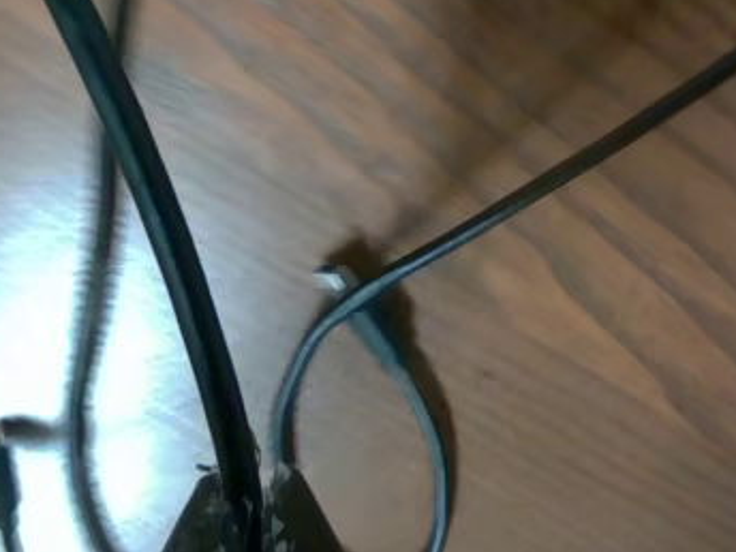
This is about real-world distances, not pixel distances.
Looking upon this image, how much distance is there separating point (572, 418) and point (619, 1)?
0.371 ft

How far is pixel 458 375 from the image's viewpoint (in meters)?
0.209

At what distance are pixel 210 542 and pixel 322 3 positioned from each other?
0.463 ft

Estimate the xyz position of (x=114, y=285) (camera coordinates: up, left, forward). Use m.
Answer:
(-0.003, 0.073, 0.192)

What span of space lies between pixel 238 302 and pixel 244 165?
3.9cm

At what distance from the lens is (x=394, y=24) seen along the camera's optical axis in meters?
0.180

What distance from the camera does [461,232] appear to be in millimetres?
196

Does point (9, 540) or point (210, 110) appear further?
point (9, 540)

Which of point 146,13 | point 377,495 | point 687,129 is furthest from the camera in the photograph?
point 377,495

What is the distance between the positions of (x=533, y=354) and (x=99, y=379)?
0.418 feet

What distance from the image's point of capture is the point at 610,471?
0.222 m

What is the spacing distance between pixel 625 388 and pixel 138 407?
14.2 cm

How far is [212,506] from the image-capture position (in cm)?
8.7

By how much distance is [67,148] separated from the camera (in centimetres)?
18.0

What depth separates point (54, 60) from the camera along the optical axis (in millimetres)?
174

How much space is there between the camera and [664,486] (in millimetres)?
224

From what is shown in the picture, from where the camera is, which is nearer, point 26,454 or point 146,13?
point 146,13

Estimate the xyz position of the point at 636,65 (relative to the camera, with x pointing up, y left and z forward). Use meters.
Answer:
(0.052, -0.065, 0.188)

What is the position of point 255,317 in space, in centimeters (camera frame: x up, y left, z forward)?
(-1.2, 3.3, 19.9)

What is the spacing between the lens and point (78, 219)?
0.186m

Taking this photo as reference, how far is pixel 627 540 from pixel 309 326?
0.392 feet

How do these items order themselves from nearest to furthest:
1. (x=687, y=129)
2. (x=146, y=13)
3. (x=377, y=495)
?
(x=146, y=13) → (x=687, y=129) → (x=377, y=495)

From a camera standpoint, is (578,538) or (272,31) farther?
(578,538)
